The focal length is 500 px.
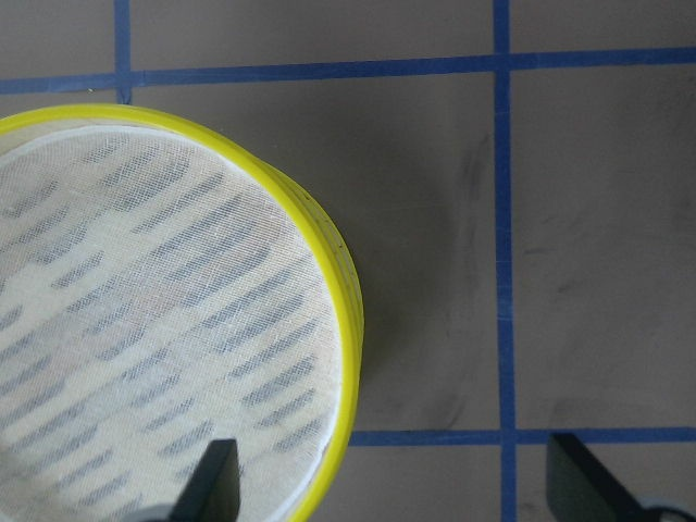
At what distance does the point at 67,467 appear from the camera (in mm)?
246

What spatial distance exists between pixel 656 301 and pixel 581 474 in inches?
9.24

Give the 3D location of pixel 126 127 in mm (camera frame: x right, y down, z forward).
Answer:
(-100, -57, 221)

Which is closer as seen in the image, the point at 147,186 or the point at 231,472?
the point at 231,472

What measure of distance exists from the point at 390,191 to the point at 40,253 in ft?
0.64

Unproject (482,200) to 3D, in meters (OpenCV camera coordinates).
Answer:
(0.080, -0.036, 0.316)

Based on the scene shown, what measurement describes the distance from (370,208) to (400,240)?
0.03 metres

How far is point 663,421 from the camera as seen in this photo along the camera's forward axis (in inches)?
12.54

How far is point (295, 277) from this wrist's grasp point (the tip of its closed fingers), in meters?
0.10

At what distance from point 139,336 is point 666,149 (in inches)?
12.64

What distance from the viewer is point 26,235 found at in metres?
0.24

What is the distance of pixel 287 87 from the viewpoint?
1.041 feet

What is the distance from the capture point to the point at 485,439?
12.77 inches

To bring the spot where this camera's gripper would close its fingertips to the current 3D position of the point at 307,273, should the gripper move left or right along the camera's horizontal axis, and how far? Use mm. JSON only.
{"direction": "left", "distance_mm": 33}

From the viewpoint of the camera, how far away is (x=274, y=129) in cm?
31.9

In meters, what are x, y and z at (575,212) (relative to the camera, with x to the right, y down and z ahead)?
(0.138, -0.028, 0.314)

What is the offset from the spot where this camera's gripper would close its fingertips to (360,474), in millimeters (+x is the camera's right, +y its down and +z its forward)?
(-7, 82, 170)

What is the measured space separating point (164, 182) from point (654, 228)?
287 millimetres

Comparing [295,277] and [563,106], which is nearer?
[295,277]

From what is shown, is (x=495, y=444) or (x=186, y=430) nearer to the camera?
(x=186, y=430)

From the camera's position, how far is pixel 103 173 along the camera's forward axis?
9.33 inches

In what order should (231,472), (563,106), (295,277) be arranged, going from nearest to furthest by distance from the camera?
1. (231,472)
2. (295,277)
3. (563,106)

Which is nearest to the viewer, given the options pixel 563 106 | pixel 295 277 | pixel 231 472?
pixel 231 472

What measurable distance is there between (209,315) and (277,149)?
0.13 m

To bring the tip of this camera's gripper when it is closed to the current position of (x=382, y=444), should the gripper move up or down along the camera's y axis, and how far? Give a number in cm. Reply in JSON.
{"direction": "down", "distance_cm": 6.2}

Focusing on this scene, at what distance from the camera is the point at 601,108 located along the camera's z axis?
0.31 m

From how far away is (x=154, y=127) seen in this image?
207 millimetres
